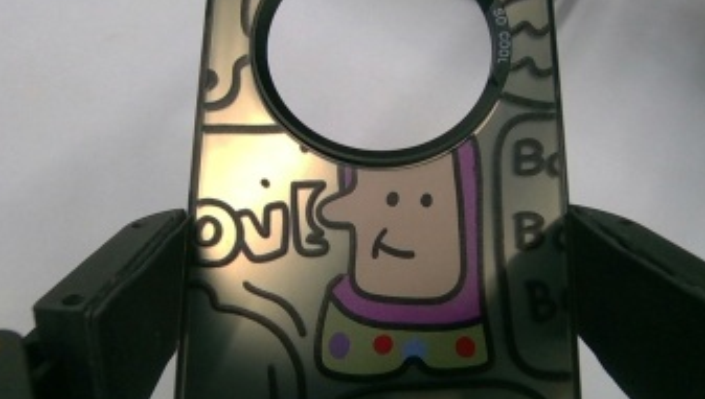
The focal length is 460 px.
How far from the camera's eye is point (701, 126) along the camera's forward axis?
0.274 metres

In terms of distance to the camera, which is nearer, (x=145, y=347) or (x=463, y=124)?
(x=145, y=347)

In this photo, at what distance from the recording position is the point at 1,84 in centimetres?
22.8

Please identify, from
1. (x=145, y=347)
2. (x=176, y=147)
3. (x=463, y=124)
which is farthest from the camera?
(x=176, y=147)

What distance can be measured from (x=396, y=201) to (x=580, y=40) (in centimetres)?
27.5

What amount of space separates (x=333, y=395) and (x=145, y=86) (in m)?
0.215

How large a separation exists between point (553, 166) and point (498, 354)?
3.7 cm

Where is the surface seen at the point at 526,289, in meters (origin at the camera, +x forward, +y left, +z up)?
(0.084, -0.031, -0.016)

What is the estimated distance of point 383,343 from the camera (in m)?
0.081

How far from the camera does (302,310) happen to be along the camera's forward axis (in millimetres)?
82

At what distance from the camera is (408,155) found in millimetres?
87

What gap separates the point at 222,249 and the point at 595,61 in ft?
0.946

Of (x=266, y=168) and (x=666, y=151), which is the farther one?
(x=666, y=151)

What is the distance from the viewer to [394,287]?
8.3cm

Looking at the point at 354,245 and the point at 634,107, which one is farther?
the point at 634,107

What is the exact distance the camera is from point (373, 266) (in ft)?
0.274

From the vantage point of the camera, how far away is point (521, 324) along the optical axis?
0.082m

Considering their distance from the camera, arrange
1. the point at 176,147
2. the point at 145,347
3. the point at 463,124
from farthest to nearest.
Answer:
1. the point at 176,147
2. the point at 463,124
3. the point at 145,347

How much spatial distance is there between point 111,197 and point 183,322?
0.149 meters

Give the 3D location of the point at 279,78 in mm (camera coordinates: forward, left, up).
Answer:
(254, 41, 68)

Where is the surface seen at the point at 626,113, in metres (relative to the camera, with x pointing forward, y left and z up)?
(0.271, -0.158, 0.050)

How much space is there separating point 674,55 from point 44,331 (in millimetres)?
366

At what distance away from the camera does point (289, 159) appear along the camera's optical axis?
8.7 centimetres
